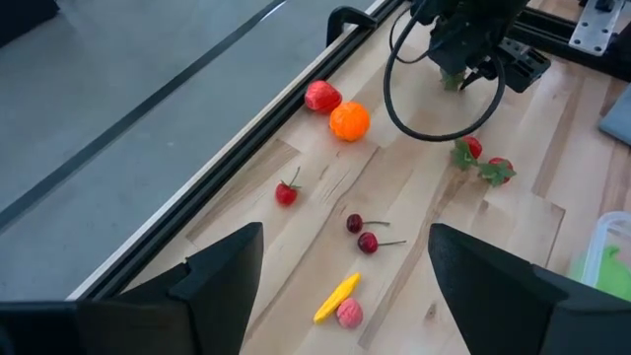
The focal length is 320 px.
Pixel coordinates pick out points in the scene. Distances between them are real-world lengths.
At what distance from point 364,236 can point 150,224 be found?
0.241m

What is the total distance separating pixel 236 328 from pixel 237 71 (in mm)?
1818

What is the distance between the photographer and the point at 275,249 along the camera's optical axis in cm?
35.8

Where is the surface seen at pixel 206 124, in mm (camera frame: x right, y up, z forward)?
(-539, 272, 1541)

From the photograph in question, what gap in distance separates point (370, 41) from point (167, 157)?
1197 mm

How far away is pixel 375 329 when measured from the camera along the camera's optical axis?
0.316m

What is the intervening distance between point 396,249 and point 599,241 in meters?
0.184

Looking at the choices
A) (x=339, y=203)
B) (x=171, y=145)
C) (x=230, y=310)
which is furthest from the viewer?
(x=171, y=145)

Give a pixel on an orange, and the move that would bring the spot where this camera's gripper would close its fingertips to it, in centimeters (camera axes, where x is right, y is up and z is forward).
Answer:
(349, 120), offset (3.0, 9.6, 30.0)

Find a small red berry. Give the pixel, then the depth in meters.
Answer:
(286, 192), 0.375 meters

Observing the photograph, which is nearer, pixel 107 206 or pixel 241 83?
pixel 107 206

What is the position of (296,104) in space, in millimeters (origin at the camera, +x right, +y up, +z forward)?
(-31, 109, 452)

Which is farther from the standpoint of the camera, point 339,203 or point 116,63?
point 116,63

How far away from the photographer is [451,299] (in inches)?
3.61

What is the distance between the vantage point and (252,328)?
318 mm

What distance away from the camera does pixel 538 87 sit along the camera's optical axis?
1.580 ft

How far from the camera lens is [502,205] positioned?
0.383 meters

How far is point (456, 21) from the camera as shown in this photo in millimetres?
355

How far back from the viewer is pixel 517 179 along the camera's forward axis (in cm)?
40.0

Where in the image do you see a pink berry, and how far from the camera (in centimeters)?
(349,315), 30.6 centimeters

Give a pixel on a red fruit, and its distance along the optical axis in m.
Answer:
(322, 96), 0.429 m
